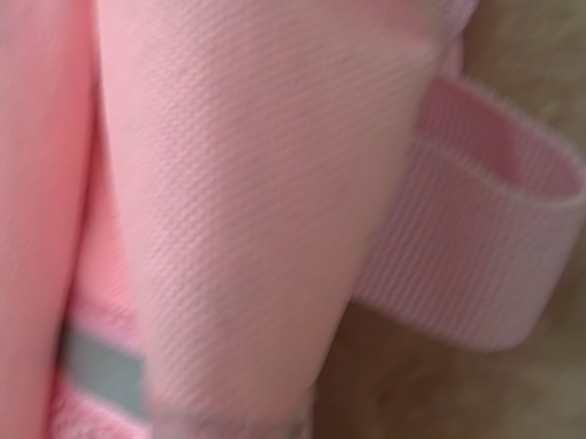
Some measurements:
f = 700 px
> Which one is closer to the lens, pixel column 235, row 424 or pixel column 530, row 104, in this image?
Pixel column 235, row 424.
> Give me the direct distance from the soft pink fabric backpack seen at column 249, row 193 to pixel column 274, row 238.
~0.5cm.
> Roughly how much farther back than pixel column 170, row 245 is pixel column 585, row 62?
~4.9cm.
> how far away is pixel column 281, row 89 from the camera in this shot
~6.6cm.
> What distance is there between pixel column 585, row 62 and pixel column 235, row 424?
~8.3cm.
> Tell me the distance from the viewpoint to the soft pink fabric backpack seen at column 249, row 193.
~6.5cm.
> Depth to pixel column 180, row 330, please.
~6.4cm.
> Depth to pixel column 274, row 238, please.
~6.5cm.
